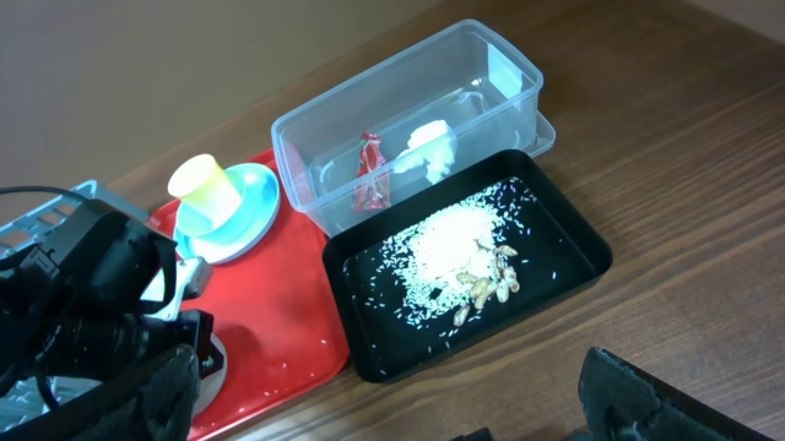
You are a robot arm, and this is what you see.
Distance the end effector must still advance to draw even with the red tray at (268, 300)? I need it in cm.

Roughly 34.4cm ahead of the tips.

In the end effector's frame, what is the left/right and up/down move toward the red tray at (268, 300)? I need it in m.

The in-plane displacement from the gripper axis to the red tray at (268, 300) amounts to 0.156m to the left and 0.233m down.

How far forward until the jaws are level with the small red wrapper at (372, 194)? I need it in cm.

About 35.8cm along the axis.

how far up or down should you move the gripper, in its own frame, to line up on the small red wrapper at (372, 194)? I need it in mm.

For the arm to point straight at the small red wrapper at (372, 194), its up/down shift in the gripper's own frame is 93mm down.

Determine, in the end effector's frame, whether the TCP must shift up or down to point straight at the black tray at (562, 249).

In the gripper's own frame, the vertical direction toward the black tray at (562, 249) is down.

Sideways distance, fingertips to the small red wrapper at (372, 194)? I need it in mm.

It's 22mm to the left.

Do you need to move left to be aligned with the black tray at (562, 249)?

No

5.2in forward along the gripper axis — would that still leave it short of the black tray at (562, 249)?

Yes

